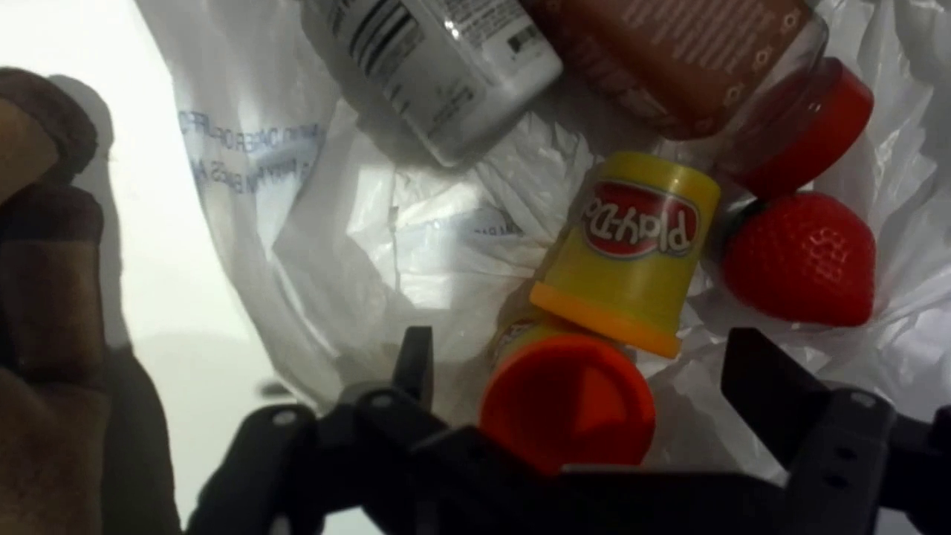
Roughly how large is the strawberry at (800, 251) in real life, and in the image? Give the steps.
Real size ≈ 4.2 cm
Opposite edges: (793, 321), (807, 193)
Apparent size = √((807 - 793)² + (321 - 193)²) = 129 px
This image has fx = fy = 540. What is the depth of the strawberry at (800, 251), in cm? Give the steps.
Depth = focal length · real size / apparent size = 540 · 4.2 / 129 = 17.6 cm
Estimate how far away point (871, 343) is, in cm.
19.1
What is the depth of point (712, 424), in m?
0.215
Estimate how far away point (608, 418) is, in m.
0.158
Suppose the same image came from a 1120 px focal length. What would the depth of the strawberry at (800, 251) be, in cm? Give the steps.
Depth = focal length · real size / apparent size = 1120 · 4.2 / 129 = 36.5 cm
